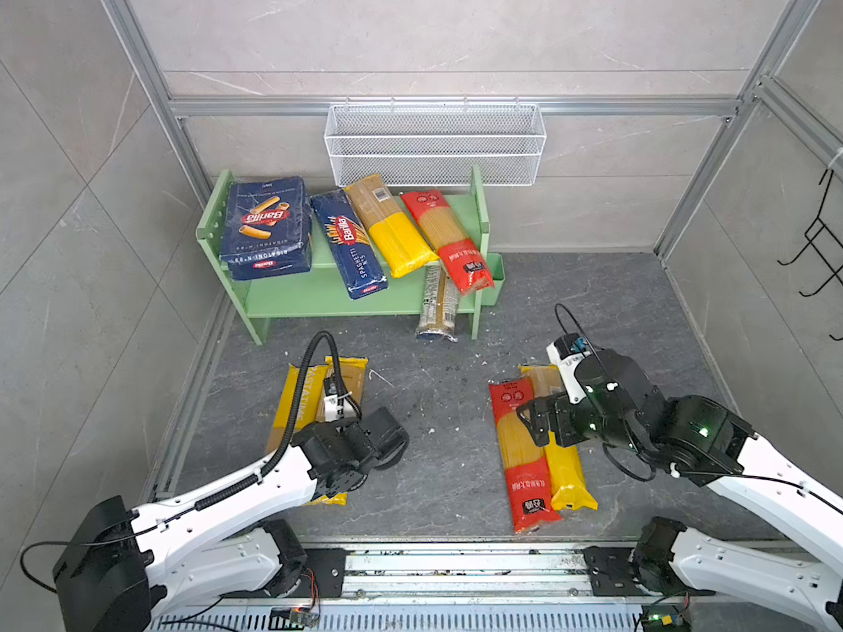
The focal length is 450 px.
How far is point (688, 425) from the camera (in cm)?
47.2
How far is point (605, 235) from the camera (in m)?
1.235
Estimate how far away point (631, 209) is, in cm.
116.1
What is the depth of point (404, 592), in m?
0.743
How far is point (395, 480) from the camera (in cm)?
85.0
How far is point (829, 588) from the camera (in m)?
0.486
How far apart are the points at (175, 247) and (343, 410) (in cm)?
59.2
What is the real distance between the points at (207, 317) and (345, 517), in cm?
64.0
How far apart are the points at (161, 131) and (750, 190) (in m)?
1.249
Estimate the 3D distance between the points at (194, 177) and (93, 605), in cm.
87.8
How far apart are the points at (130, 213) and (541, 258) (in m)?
0.937
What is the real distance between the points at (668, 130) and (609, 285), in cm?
38.6
